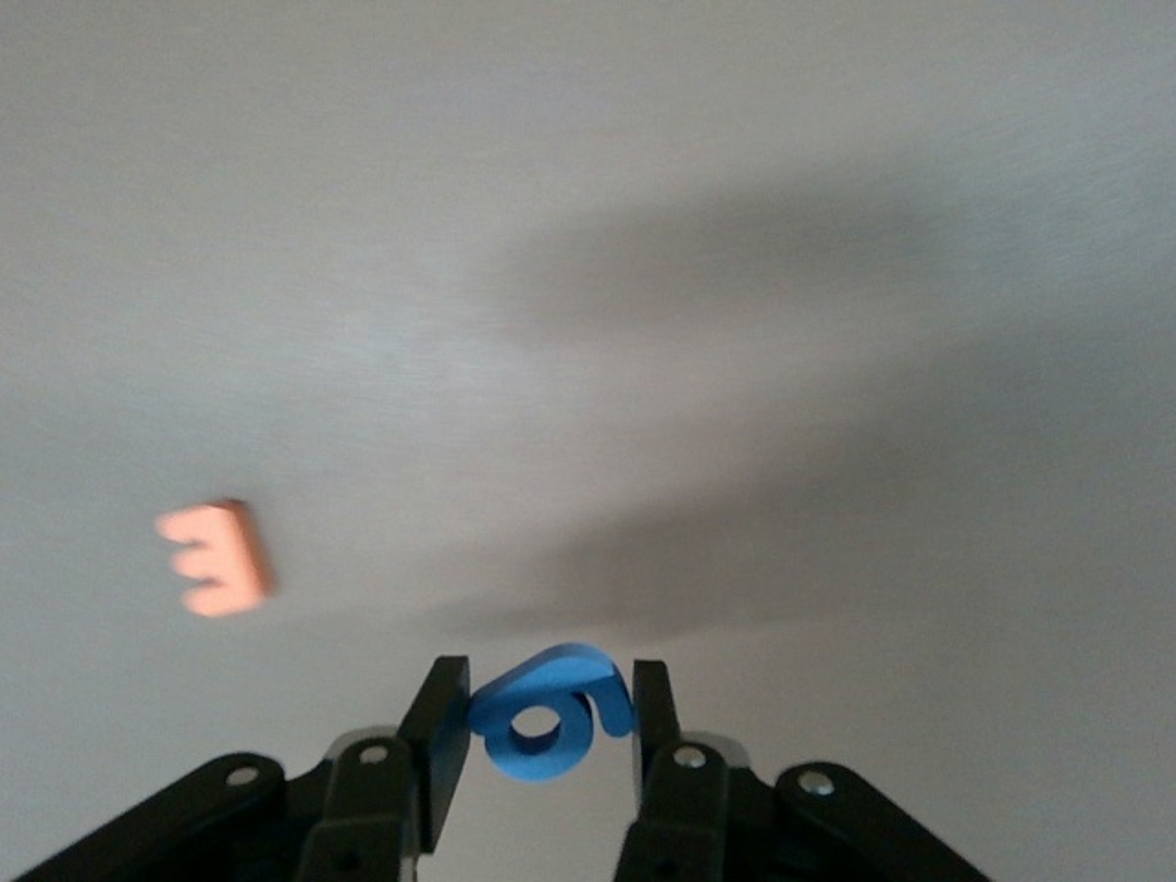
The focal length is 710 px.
<question>Please work out how wide the orange letter at 223,559 is. [meters] No need to be exact.</question>
<answer>About 0.03 meters</answer>
